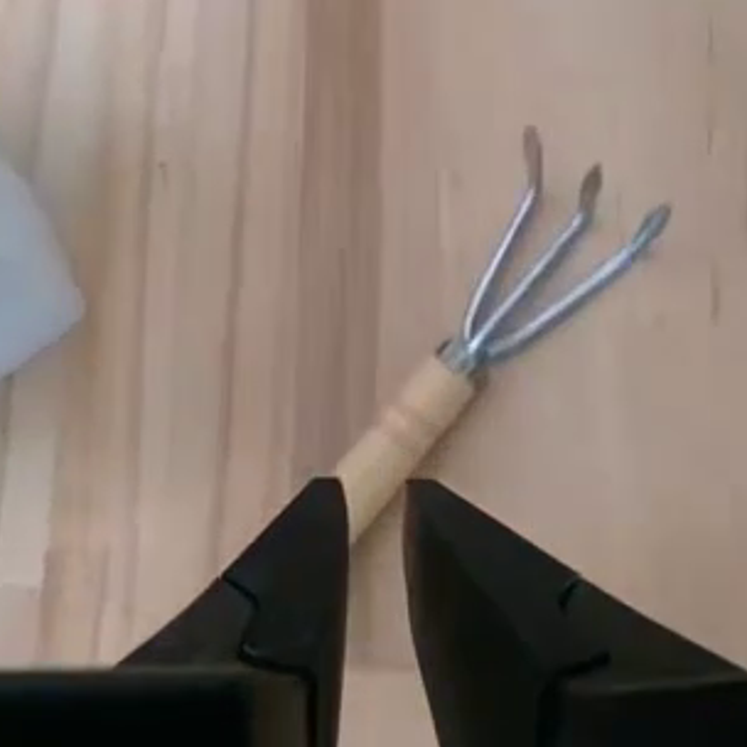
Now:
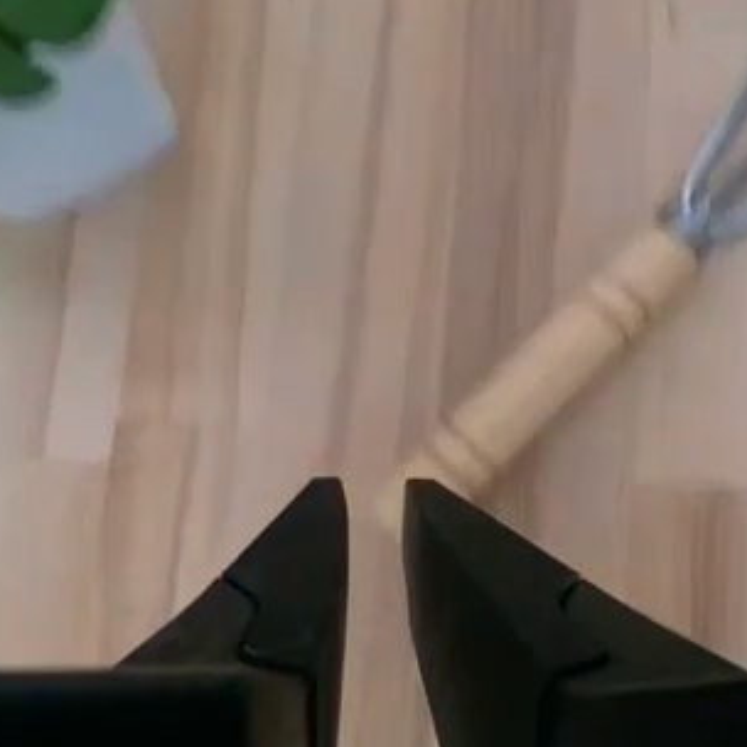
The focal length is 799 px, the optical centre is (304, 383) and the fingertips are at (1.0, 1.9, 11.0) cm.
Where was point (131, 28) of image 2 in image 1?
[43, 230]
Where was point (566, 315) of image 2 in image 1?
[367, 441]
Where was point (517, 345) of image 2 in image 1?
[333, 467]
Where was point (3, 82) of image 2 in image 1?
out of view
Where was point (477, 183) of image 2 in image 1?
[309, 335]
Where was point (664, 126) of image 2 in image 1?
[449, 270]
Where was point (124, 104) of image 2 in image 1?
[26, 300]
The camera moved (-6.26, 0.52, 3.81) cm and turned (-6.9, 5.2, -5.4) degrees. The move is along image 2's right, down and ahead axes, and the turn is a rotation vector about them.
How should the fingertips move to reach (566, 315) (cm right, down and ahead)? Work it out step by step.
Same point in image 1: (367, 441)
Lens distortion: small
Without the rotation = (367, 441) rotated by (6.9, -5.2, 5.4) degrees = (293, 347)
Disparity in x = 293 - 566 = -273 px
Pixels from centre = 293 - 304 = -11 px
Depth = (focal length * move right - pixels from centre * move ahead) / disparity = (799 * (-6.26) - (-11) * 3.81) / (-273) = (-5001.74 - (-41.91)) / (-273) = -4959.83 / (-273) = 18.2 cm
Right of the camera = (x - centre x) * depth / focal length = (566 - 304) * 18.2 / 799 = 6.0 cm
Down from the camera = (y - centre y) * depth / focal length = (315 - 383) * 18.2 / 799 = -1.5 cm
From the fingertips = (right, down, depth) - fingertips = (6.0, -1.5, 18.2) - (1.0, 1.9, 11.0) = (5.0, -3.4, 7.2) cm
Would the fingertips close on that exact spot? no
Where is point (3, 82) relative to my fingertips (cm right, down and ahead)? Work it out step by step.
Same point in image 1: out of view, so can't triangulate
Estimated depth ≈ 14.0 cm
Right of the camera = (x - centre x) * depth / focal length = (3 - 304) * 14.0 / 799 = -5.3 cm
Down from the camera = (y - centre y) * depth / focal length = (82 - 383) * 14.0 / 799 = -5.3 cm
From the fingertips = (right, down, depth) - fingertips = (-5.3, -5.3, 14.0) - (1.0, 1.9, 11.0) = (-6.3, -7.2, 3.0) cm
Would the fingertips close on that exact spot? no
